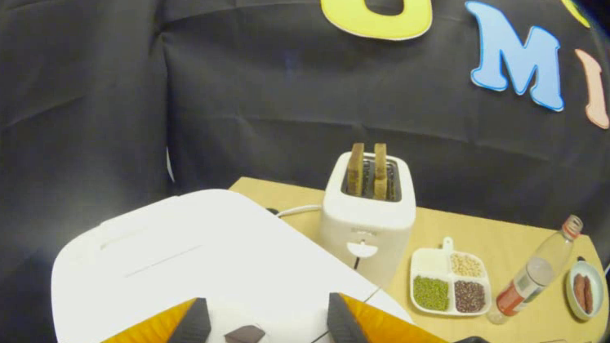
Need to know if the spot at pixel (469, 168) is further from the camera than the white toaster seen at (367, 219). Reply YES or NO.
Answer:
YES.
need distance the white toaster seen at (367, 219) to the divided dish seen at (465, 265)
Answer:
The straight-line distance between the white toaster seen at (367, 219) and the divided dish seen at (465, 265) is 28.0 centimeters.
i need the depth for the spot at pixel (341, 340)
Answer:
The depth of the spot at pixel (341, 340) is 10.9 centimeters.
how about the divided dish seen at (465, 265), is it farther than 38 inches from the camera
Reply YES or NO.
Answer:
NO.
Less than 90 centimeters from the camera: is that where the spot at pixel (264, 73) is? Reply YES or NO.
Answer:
YES.
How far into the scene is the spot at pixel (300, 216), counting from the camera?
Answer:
In camera coordinates, the spot at pixel (300, 216) has a depth of 64.3 centimeters.
